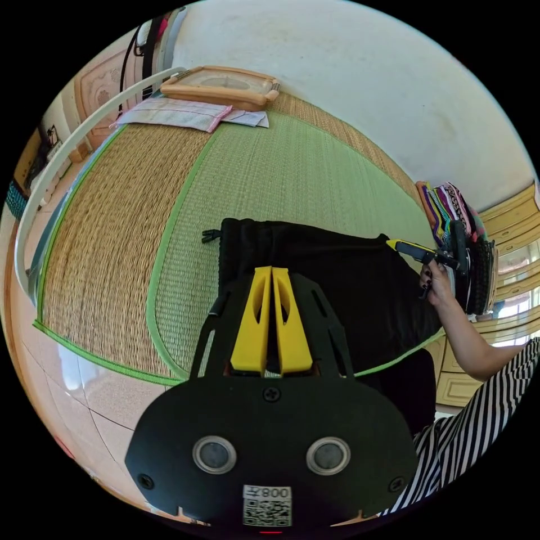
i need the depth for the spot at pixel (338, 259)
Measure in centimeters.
About 34.3 cm from the camera.

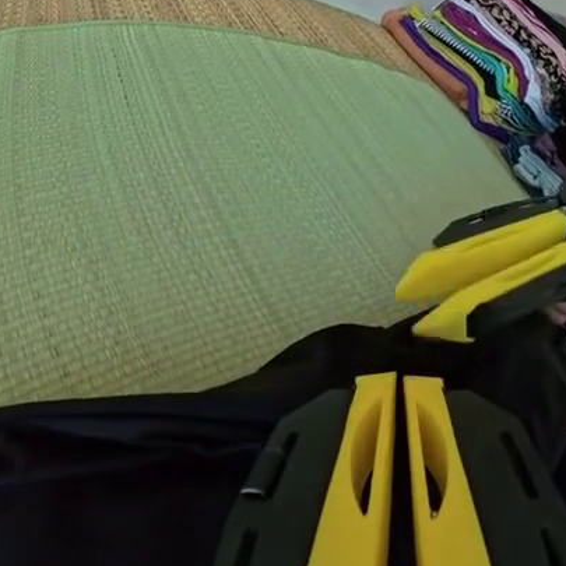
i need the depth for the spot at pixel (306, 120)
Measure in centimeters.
About 62.7 cm from the camera.

